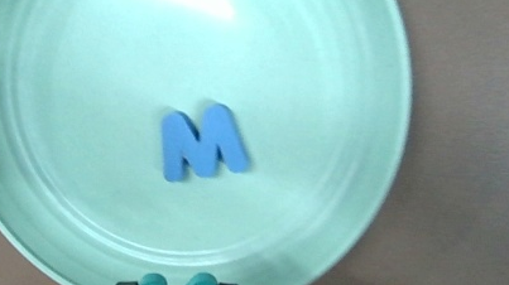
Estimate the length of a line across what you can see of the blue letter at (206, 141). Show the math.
Physical size ~ 3.5 cm
Opposite edges: (163, 148), (239, 136)
Size in pixels = sqrt((239 - 163)**2 + (148 - 136)**2) = 77 px
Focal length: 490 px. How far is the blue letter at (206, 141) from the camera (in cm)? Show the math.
Distance from the camera = focal length * physical size / size in pixels = 490 * 3.5 / 77 = 22.3 cm
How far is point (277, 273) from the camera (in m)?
0.213
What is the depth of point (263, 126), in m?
0.217
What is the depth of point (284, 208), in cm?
21.8
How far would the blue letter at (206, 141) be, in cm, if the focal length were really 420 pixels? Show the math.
Distance from the camera = focal length * physical size / size in pixels = 420 * 3.5 / 77 = 19.1 cm
